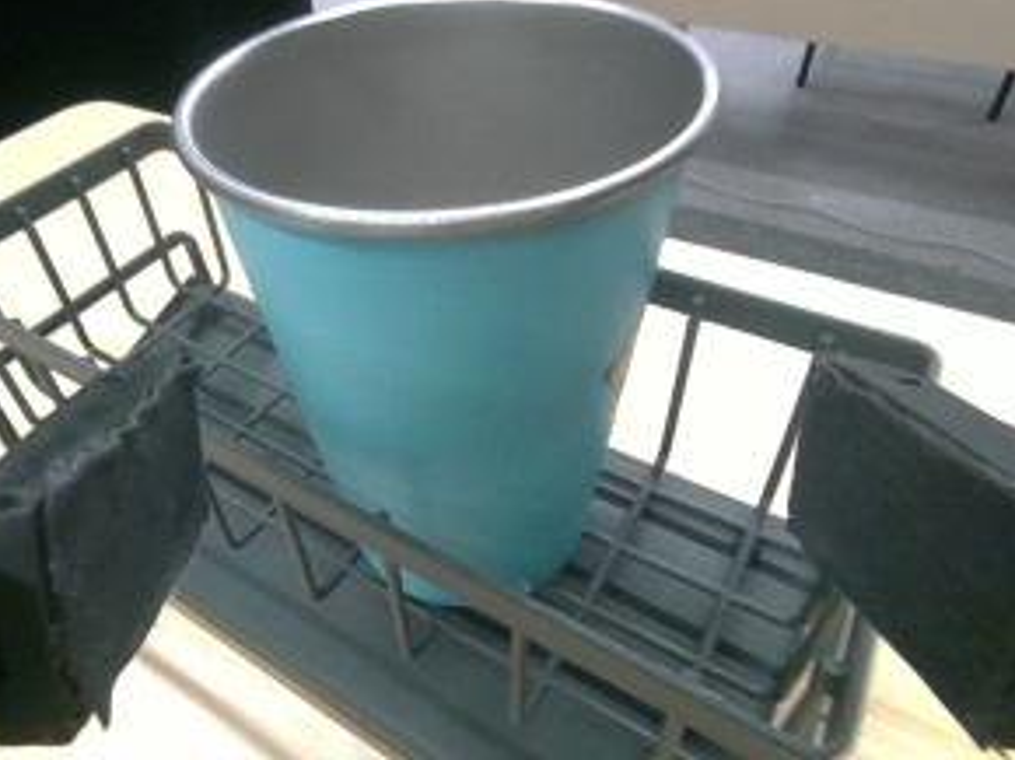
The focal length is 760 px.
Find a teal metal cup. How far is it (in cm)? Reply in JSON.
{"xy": [456, 320], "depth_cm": 10.7}
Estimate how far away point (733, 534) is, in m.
0.195
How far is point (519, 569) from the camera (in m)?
0.169
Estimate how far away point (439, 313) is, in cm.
10.6
